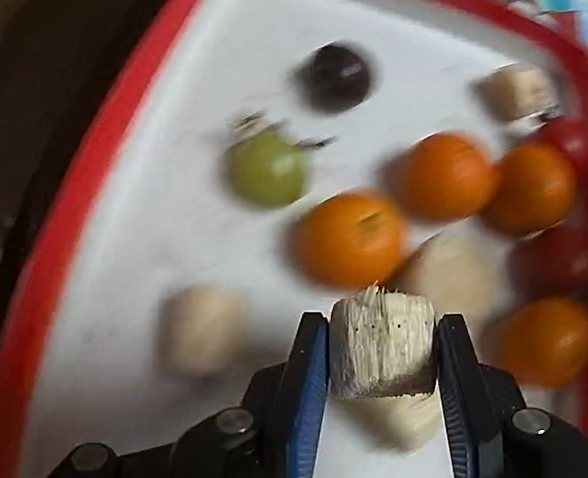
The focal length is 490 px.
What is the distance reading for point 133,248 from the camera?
176 millimetres

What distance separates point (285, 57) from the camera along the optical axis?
211mm

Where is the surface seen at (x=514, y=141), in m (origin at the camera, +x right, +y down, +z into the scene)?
(0.101, -0.045, 0.208)

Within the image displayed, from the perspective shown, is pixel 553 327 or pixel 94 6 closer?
pixel 553 327

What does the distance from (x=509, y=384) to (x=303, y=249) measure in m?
0.09

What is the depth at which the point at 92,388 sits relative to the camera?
15.7cm

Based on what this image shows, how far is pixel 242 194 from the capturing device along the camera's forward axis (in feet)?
0.61

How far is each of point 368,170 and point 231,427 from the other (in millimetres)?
135

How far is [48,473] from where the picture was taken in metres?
0.14

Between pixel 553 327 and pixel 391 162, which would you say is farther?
pixel 391 162

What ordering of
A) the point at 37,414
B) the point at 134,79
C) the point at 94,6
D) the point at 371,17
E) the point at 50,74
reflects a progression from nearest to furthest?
1. the point at 37,414
2. the point at 134,79
3. the point at 371,17
4. the point at 50,74
5. the point at 94,6

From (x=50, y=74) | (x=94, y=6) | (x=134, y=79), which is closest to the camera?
(x=134, y=79)

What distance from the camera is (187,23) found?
200 millimetres

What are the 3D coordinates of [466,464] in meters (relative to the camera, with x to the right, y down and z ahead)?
(0.027, 0.038, 0.072)

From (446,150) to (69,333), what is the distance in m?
0.15

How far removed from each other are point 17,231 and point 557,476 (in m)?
0.21

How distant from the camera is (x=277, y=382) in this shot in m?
0.10

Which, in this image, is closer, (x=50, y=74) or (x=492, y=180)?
(x=492, y=180)

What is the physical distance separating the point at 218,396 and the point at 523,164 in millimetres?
139

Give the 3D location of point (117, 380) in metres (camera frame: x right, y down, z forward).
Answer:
(-0.063, 0.049, 0.159)

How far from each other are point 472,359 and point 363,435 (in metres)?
0.08

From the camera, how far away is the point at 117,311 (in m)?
0.17

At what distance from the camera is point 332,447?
0.16m
